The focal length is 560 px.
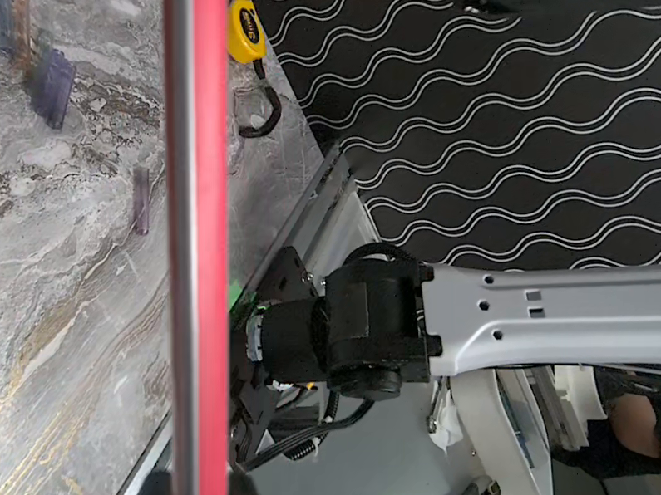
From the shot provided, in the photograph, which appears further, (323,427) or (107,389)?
(323,427)

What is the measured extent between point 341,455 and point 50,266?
35.6 centimetres

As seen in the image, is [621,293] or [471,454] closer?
[621,293]

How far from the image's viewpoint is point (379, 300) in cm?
40.6

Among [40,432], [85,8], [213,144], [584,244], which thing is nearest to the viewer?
[213,144]

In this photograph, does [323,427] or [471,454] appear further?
[471,454]

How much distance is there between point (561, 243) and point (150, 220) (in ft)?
1.575

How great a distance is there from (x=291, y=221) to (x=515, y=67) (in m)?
0.270

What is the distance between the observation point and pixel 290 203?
1.909ft

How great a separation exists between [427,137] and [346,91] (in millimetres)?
106

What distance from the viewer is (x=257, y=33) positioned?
534 mm

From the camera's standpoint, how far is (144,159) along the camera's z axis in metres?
0.401

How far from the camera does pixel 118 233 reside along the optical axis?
0.366 m

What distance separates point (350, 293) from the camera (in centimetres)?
41.3

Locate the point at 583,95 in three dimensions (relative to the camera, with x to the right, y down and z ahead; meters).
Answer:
(0.238, -0.144, 0.605)

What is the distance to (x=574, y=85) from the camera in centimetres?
60.3

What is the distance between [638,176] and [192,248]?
64.7cm

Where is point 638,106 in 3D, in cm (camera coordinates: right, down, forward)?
(28.2, -12.9, 59.8)

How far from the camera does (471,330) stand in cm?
40.6

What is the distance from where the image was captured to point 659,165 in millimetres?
621

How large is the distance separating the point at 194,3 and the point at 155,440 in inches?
13.94

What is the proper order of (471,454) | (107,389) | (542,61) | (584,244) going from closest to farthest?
1. (107,389)
2. (542,61)
3. (584,244)
4. (471,454)

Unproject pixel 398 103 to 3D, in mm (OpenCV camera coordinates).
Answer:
(72, -158, 663)
